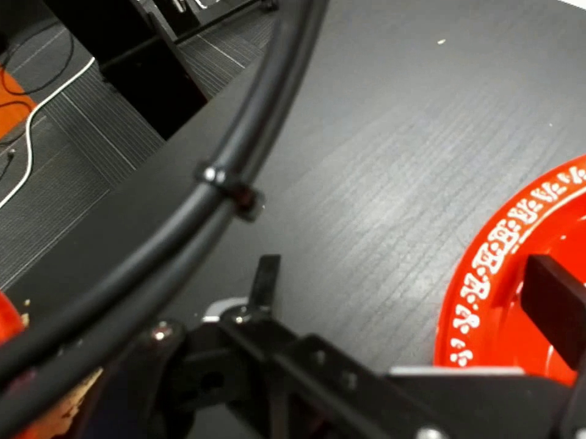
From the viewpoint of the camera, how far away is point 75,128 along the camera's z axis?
1427mm

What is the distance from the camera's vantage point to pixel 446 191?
0.711 ft

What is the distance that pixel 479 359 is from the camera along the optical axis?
13.7cm

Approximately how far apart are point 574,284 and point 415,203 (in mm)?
96

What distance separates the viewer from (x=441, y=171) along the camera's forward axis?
22.2cm

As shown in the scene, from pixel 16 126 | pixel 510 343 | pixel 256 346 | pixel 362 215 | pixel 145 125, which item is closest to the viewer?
pixel 256 346

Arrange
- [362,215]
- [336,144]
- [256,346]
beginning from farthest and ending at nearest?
[336,144], [362,215], [256,346]

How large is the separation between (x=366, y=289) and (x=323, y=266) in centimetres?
2.4

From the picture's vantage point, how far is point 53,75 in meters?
1.558

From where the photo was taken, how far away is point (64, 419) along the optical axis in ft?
0.712

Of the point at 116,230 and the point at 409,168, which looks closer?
the point at 409,168

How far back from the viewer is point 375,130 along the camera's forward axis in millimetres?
241

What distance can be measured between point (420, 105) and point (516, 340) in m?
0.133

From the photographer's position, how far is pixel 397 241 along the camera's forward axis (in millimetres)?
213

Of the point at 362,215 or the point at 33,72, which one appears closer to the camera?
the point at 362,215

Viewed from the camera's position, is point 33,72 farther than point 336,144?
Yes

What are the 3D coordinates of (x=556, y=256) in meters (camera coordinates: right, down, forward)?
(0.097, 0.014, 0.161)

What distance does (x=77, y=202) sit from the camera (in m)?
1.301

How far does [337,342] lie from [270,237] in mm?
63

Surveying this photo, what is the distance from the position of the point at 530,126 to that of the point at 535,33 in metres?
0.062

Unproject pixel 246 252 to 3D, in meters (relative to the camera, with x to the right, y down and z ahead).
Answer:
(-0.023, 0.017, 0.230)

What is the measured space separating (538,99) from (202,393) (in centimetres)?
21.3

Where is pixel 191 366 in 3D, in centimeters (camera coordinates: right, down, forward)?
(-2.4, 3.6, 11.0)
